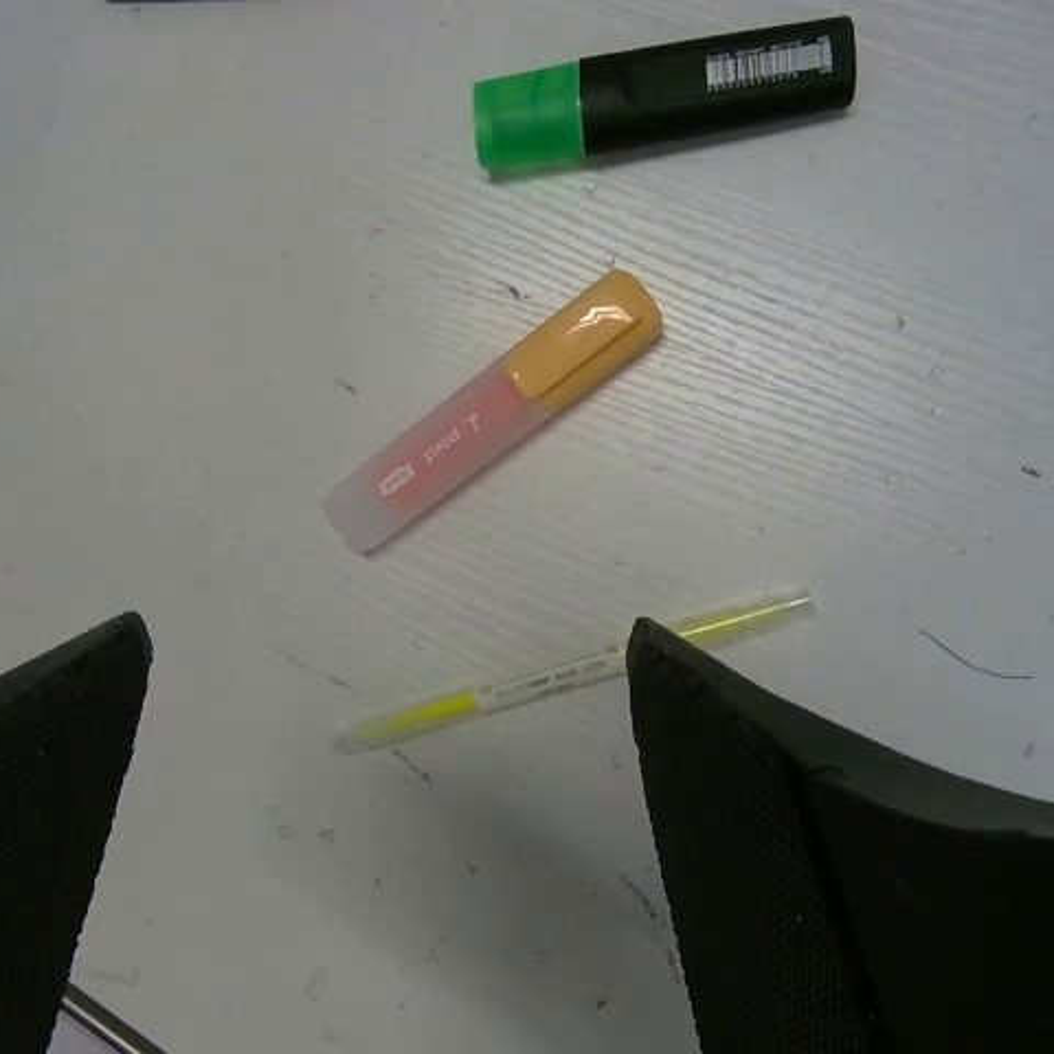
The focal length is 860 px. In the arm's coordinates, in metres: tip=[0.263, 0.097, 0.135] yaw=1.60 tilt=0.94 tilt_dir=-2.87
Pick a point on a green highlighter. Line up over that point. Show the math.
Green highlighter: pixel (624, 99)
Where the gripper would land: (526, 601)
Offset right in the image ≈ 0.031 m
Offset up in the image ≈ 0.143 m
Image right, in the arm's axes = (cos(yaw), sin(yaw)) = (cos(1.60), sin(1.60)) = (-0.029, 1.000)
Image up, in the arm's axes = (-sin(yaw), cos(yaw)) = (-1.000, -0.029)
Move = offset right × image right + offset up × image up = 0.031 × (-0.029, 1.000) + 0.143 × (-1.000, -0.029) = (-0.144, 0.027) m
Target = tip + move = (0.263, 0.097) + (-0.144, 0.027) = (0.119, 0.124) m
Distance to move = √((-0.144)² + 0.027²) = 0.147 m
Lined up already (within 0.02 m)? 0.147 ≥ 0.02, so no
